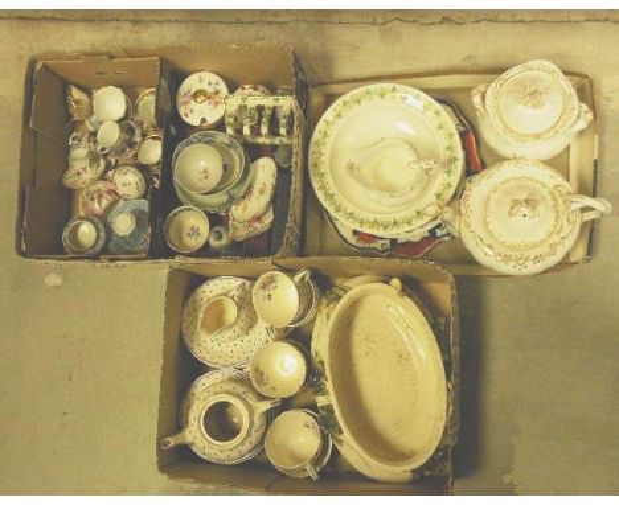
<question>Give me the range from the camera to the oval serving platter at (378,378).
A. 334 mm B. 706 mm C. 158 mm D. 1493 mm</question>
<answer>D.</answer>
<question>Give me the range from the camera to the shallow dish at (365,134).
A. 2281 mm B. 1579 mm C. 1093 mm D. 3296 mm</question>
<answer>B.</answer>
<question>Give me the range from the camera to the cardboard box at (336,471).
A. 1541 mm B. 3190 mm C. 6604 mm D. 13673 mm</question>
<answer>A.</answer>
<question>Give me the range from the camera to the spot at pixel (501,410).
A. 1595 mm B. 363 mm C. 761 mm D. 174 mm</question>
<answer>A.</answer>
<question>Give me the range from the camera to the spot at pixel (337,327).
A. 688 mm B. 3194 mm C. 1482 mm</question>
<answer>C.</answer>
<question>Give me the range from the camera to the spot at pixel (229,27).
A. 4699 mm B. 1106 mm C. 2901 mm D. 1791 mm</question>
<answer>D.</answer>
